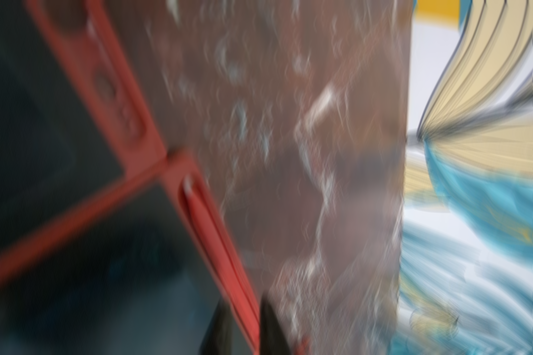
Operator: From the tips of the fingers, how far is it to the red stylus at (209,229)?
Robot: About 1.3 in
